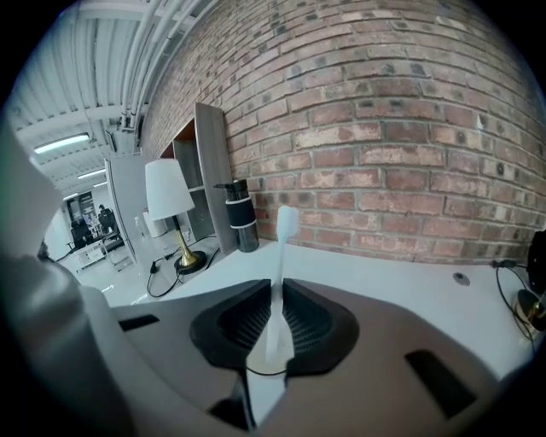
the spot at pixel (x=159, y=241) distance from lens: 65.3 cm.
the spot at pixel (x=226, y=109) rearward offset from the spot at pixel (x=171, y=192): 10.8 cm.
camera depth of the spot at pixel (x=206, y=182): 42.4 cm.
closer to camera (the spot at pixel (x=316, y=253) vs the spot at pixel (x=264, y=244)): The spot at pixel (x=316, y=253).
